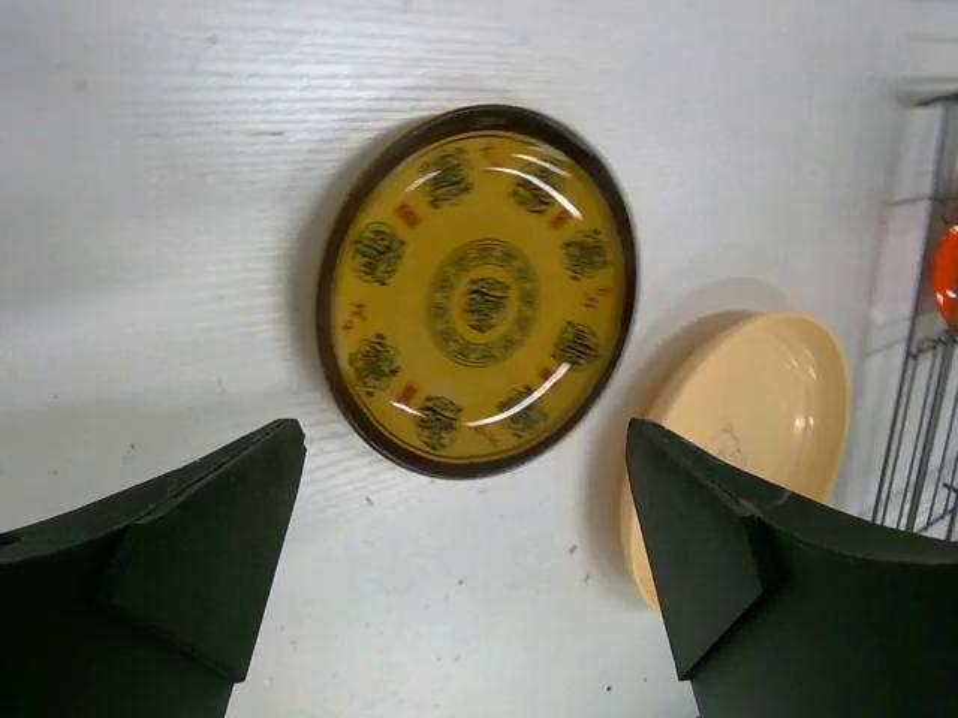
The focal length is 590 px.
Q1. I'd like the distance from the camera to the patterned plate @ (476,277). Roughly is fine.
A1. 243 mm

Q2. Please report the distance between the lens and the large tan-yellow plate @ (759,397). Roughly is fine.
A2. 368 mm

Q3. Estimate the left/right move needed to align the gripper with the large tan-yellow plate @ (759,397). Roughly is fine.
A3. 181 mm right

